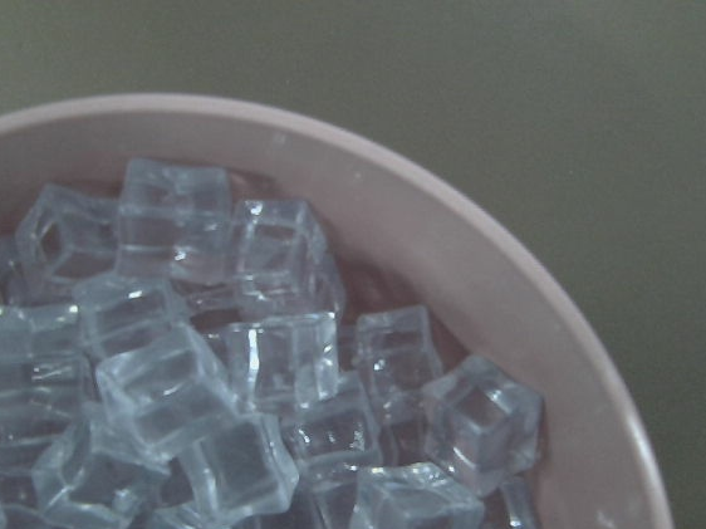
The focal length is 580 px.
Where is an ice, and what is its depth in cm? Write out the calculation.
Position in the image: (486, 424)
Endpoints: (429, 383), (531, 463)
Size in pixels = sqrt((531 - 429)**2 + (463 - 383)**2) = 130 px
True size ~ 3.2 cm
Depth = focal length * true size / size in pixels = 580 * 3.2 / 130 = 14.3 cm
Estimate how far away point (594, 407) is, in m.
0.134
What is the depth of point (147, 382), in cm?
14.7
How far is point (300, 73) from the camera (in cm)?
22.6
